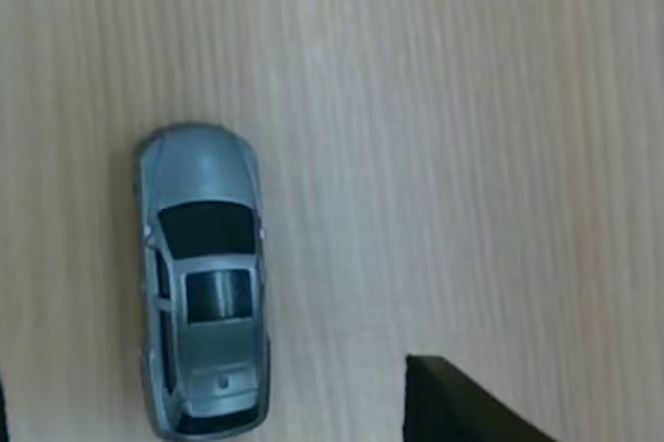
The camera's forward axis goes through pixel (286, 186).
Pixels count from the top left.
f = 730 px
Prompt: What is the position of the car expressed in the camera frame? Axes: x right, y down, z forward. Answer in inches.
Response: -0.7, 0.8, 5.8

